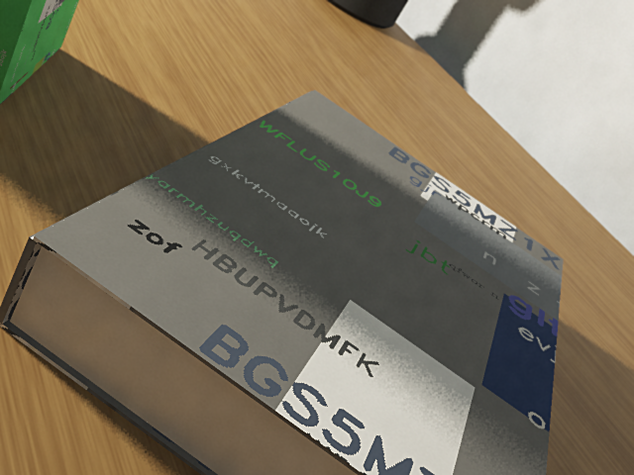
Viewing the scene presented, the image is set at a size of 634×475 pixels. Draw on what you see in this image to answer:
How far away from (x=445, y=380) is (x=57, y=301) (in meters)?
0.099

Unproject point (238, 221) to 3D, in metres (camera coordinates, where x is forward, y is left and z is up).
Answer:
(0.209, 0.022, 0.004)

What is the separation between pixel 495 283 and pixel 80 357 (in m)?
0.148

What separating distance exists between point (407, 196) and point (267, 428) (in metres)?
0.143

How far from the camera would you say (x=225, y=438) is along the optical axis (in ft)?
0.546

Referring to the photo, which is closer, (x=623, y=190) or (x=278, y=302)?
(x=278, y=302)

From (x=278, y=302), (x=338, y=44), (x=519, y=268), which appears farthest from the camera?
(x=338, y=44)

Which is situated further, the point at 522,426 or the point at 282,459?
the point at 522,426

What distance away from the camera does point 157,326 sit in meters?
0.159

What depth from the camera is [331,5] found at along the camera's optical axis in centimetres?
58.9

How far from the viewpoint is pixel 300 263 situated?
208 millimetres

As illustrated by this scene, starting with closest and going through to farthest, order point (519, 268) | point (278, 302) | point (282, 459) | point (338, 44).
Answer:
point (282, 459), point (278, 302), point (519, 268), point (338, 44)

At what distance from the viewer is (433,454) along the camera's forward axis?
172 mm

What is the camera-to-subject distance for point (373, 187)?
276mm

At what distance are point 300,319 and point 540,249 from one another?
15.9cm

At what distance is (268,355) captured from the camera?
0.557 feet

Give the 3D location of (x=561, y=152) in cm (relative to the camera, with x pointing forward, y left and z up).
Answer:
(57.9, -18.6, 6.5)

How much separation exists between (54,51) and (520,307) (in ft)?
0.645

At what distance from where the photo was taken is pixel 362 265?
225mm

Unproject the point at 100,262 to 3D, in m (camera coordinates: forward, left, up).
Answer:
(0.166, 0.047, -0.006)

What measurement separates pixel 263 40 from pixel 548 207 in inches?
7.79

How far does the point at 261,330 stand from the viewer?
0.176 meters

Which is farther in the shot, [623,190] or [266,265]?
[623,190]
